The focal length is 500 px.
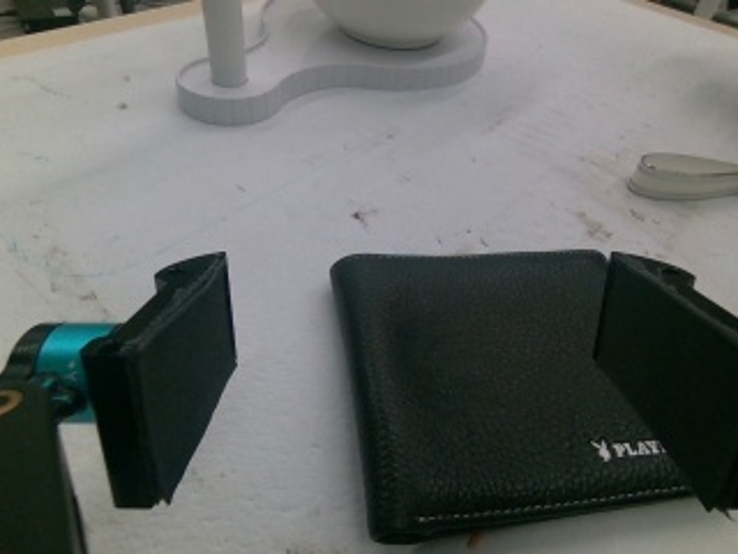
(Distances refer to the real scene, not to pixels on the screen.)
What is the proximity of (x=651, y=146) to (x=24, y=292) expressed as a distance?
0.35m

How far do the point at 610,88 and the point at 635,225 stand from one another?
0.17 meters

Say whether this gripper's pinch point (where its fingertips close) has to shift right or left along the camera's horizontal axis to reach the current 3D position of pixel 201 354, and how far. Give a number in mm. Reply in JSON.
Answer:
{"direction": "left", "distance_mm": 41}

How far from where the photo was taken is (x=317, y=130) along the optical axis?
0.28m

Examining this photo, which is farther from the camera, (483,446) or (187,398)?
(483,446)

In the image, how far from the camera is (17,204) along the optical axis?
217 millimetres

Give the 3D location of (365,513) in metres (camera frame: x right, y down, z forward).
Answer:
(-0.001, 0.068, 0.143)

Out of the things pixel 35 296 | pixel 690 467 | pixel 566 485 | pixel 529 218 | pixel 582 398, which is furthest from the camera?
pixel 529 218

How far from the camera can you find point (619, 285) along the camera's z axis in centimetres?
9.9

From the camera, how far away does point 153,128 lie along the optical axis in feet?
0.89

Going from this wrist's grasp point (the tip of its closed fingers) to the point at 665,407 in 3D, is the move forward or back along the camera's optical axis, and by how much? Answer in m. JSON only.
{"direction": "back", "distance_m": 0.028}

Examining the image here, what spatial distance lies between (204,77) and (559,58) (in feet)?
0.93

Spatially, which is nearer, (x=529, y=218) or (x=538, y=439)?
(x=538, y=439)

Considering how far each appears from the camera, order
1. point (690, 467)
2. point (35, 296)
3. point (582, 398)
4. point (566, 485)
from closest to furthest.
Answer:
point (690, 467)
point (566, 485)
point (582, 398)
point (35, 296)

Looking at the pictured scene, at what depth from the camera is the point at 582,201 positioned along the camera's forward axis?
264 mm

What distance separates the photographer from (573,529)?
0.14 meters

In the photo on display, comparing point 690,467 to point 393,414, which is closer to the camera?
point 690,467

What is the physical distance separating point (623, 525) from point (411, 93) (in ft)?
0.89

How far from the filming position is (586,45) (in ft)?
1.43

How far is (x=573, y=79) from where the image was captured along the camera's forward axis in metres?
0.38

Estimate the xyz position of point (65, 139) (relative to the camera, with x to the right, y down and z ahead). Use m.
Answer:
(-0.155, -0.070, 0.255)

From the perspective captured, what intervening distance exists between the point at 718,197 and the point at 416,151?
0.17m

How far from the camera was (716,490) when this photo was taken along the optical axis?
0.07 metres

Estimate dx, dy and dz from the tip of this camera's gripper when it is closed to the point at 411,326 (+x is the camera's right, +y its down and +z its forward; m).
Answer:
(0.005, 0.010, 0.062)

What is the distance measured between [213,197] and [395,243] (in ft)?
0.29

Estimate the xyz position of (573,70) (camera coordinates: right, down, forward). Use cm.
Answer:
(16.1, -16.3, 39.2)

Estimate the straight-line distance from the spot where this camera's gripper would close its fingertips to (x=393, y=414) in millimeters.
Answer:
49
